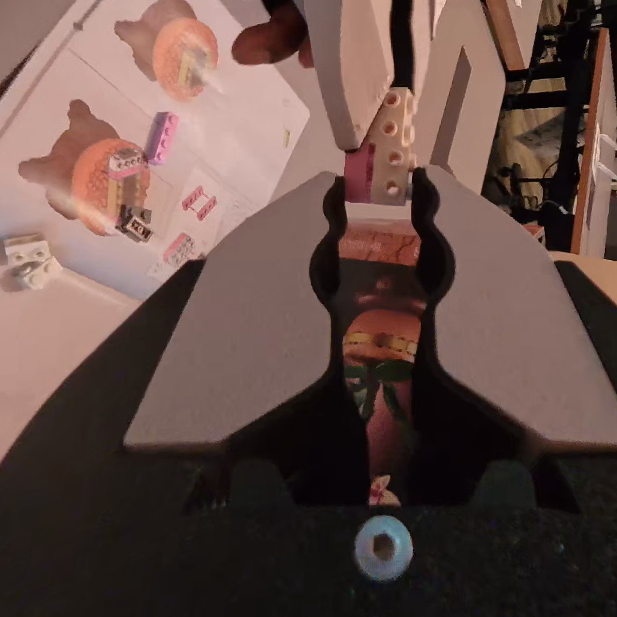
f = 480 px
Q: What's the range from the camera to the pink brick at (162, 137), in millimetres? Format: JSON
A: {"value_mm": 290}
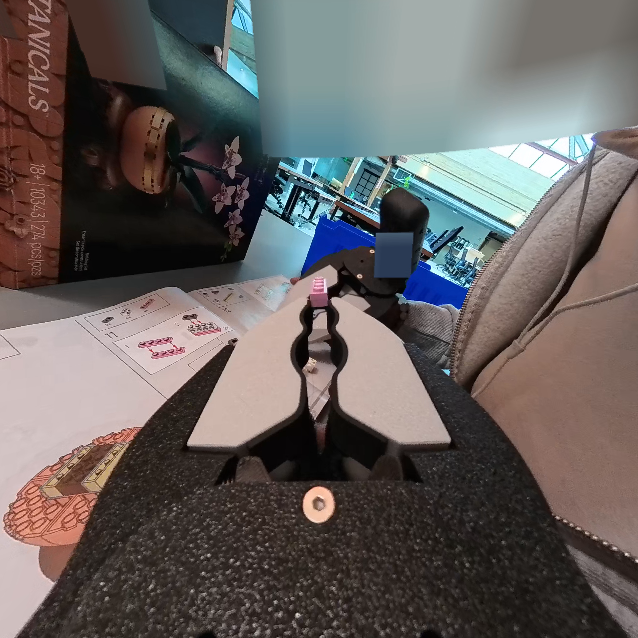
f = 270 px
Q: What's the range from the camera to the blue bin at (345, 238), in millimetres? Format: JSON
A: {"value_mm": 440}
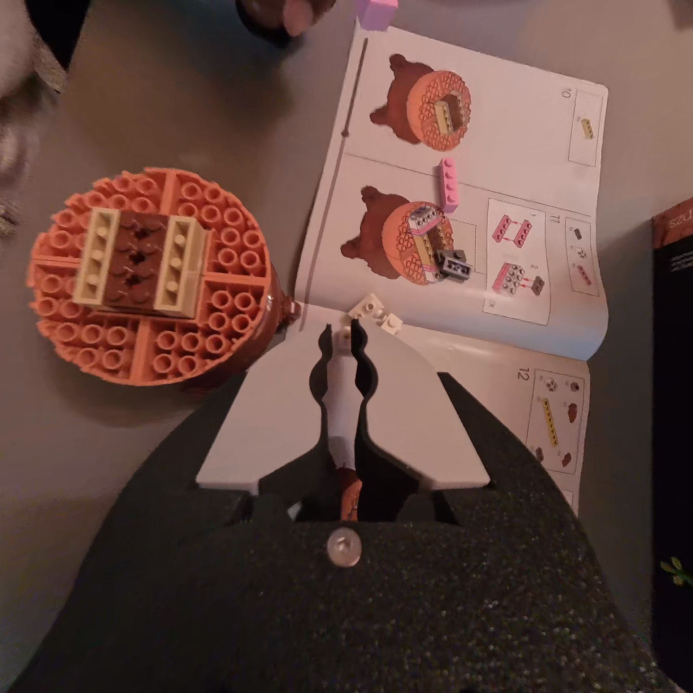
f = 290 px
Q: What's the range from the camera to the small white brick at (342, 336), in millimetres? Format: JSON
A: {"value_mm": 161}
